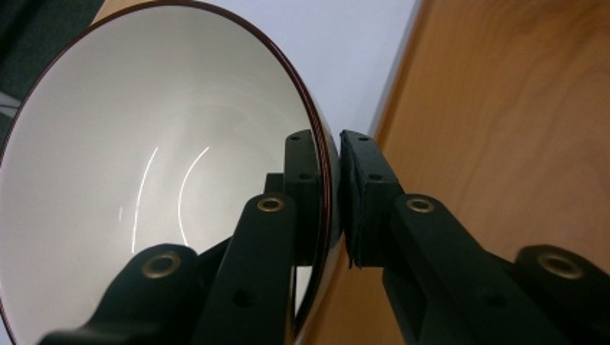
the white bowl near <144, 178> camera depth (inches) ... 6.8
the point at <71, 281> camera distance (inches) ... 5.9
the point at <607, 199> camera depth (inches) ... 7.5
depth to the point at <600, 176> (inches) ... 7.7
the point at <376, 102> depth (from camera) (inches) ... 9.4
